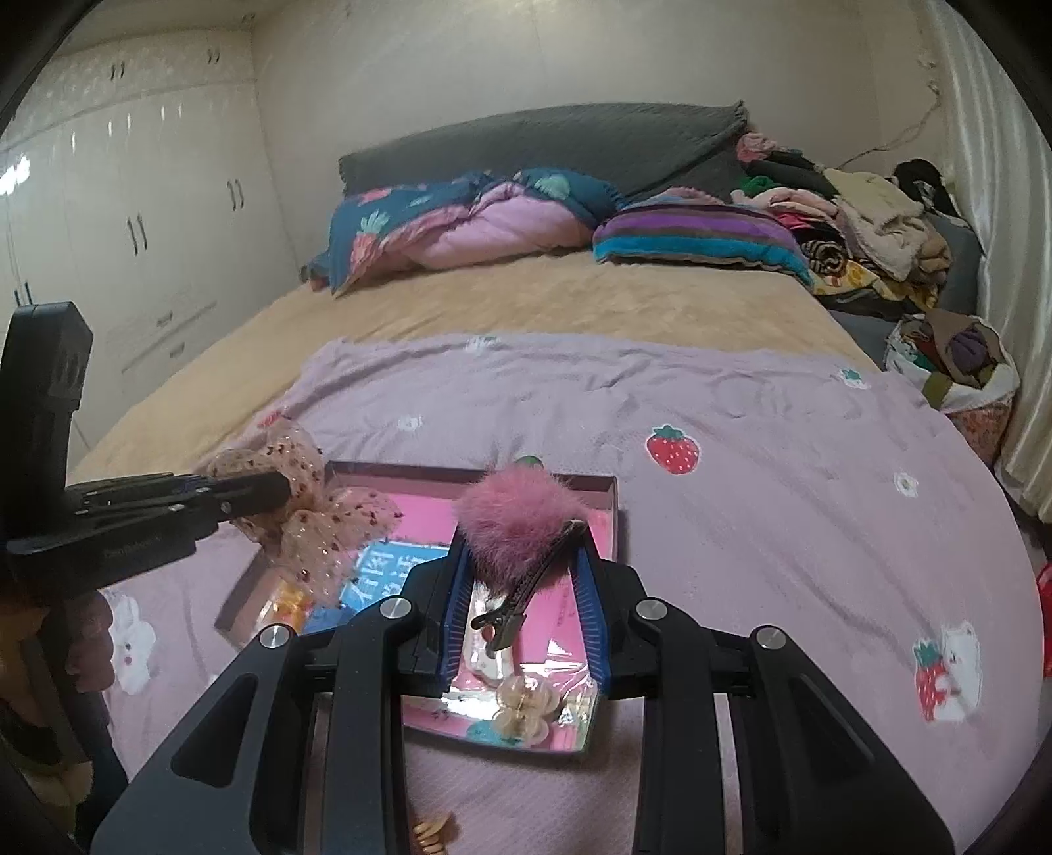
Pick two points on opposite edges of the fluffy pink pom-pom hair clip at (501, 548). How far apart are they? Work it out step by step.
Real span ≈ 2.7 cm
Opposite edges: (457, 519), (543, 576)
Span in the image = sqrt((543 - 457)^2 + (576 - 519)^2) = 103 px
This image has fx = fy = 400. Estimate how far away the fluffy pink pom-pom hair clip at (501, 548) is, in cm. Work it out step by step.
Distance = focal length * real span / span in the image = 400 * 2.7 / 103 = 10.5 cm
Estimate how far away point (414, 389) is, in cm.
56.0
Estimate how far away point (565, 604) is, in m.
0.283
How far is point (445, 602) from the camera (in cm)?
8.1
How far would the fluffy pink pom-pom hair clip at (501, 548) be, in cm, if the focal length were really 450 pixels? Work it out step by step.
Distance = focal length * real span / span in the image = 450 * 2.7 / 103 = 11.8 cm
